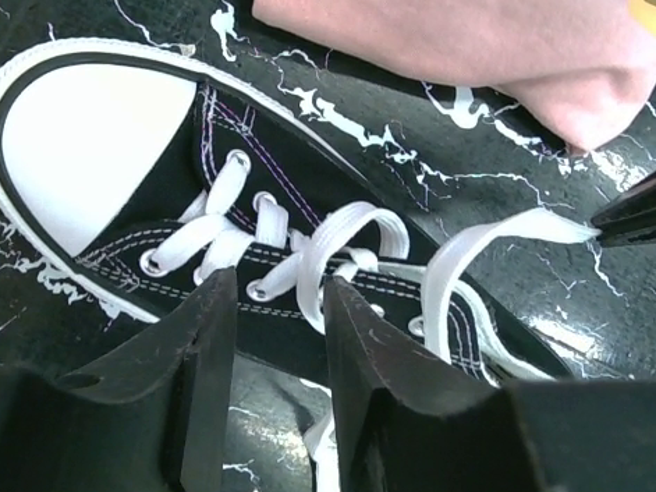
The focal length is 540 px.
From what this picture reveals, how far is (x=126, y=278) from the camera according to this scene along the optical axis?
167mm

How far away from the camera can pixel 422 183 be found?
239mm

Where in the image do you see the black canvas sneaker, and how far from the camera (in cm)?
(304, 177), 19.1 cm

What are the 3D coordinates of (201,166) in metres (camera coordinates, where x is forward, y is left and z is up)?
(0.168, 0.040, 0.025)

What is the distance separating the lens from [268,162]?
18.4 centimetres

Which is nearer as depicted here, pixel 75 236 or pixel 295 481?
pixel 75 236

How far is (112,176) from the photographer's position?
159 mm

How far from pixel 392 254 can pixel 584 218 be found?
0.135 metres

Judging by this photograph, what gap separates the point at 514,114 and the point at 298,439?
172 mm

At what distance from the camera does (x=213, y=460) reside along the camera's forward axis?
102mm

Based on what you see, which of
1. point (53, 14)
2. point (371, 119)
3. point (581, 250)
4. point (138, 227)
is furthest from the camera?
point (581, 250)

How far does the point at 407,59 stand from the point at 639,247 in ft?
0.518

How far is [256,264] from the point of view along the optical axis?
16.3 centimetres

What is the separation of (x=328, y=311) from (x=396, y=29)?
13.1 centimetres

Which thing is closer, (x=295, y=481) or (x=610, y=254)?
(x=295, y=481)

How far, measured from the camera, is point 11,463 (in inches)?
1.30

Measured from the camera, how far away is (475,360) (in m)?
0.178

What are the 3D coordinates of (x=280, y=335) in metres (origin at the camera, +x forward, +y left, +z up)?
(0.184, 0.016, -0.030)
